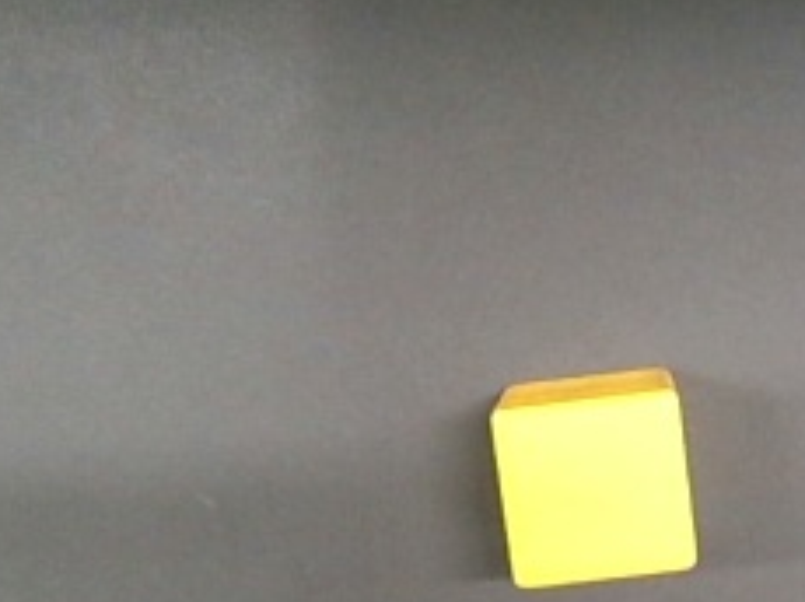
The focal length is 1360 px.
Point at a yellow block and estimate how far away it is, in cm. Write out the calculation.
Pixel: (593, 470)
Opposite edges: (501, 489), (686, 467)
Span in pixels = sqrt((686 - 501)**2 + (489 - 467)**2) = 186 px
Physical span ~ 4.9 cm
Depth = focal length * physical span / span in pixels = 1360 * 4.9 / 186 = 35.8 cm
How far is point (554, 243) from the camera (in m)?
0.399
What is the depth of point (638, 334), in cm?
40.3
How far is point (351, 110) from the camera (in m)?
0.395
